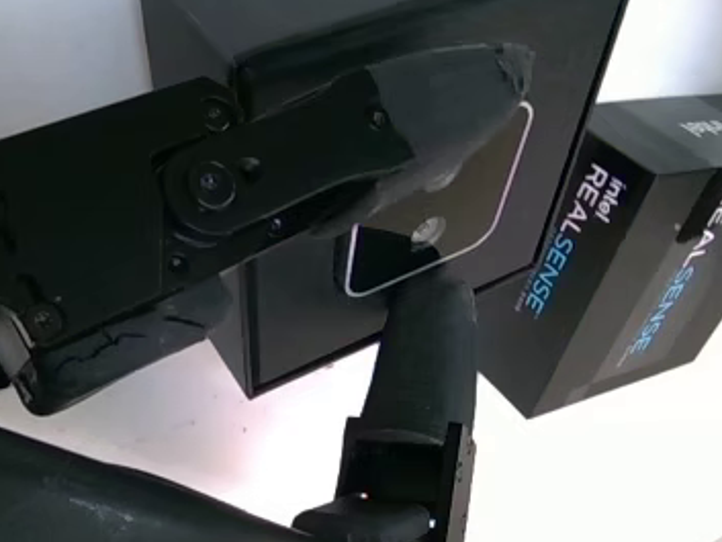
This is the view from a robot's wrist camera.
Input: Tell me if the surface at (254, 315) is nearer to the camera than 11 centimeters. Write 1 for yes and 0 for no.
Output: 0
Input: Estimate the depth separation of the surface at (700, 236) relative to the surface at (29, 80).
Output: 10.3 centimeters
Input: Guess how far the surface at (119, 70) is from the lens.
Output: 16.0 centimeters
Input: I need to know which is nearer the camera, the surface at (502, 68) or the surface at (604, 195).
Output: the surface at (502, 68)
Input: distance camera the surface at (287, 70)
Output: 13.3 centimeters
